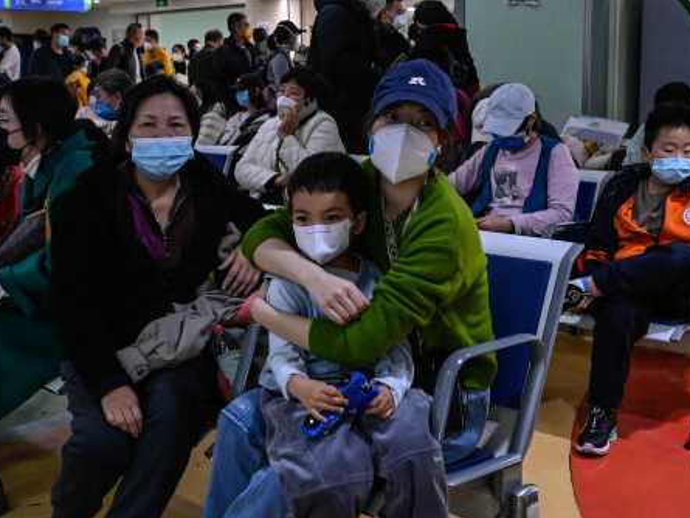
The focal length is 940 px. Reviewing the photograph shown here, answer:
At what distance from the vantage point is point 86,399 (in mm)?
2276

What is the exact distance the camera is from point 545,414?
3.40m

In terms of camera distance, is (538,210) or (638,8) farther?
(638,8)

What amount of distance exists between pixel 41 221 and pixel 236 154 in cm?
192

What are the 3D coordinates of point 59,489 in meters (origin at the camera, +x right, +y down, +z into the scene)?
(-0.70, 0.56, 2.31)

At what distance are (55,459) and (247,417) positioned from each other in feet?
4.26

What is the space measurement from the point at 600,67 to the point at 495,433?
4.49 metres

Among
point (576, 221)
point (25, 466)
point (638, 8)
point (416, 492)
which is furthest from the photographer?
point (638, 8)

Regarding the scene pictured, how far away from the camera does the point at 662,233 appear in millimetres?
3151

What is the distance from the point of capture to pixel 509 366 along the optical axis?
6.96 feet

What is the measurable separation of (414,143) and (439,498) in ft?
2.36

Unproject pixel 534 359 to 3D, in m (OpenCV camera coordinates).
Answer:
(0.41, 0.22, 2.06)

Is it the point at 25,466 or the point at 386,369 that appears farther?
the point at 25,466

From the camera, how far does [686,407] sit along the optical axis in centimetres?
347

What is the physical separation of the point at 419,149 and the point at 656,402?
6.53 feet

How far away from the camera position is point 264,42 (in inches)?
384

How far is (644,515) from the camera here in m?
2.64

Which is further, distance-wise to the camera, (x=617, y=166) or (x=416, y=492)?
(x=617, y=166)

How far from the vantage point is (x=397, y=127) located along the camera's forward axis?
1980mm

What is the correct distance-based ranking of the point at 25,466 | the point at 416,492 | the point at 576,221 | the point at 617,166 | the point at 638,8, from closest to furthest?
the point at 416,492 < the point at 25,466 < the point at 576,221 < the point at 617,166 < the point at 638,8

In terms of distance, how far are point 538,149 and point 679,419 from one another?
1089 millimetres

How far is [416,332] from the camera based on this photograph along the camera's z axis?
2024 millimetres

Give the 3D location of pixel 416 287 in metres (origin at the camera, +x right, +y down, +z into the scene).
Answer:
(0.14, 0.06, 1.86)
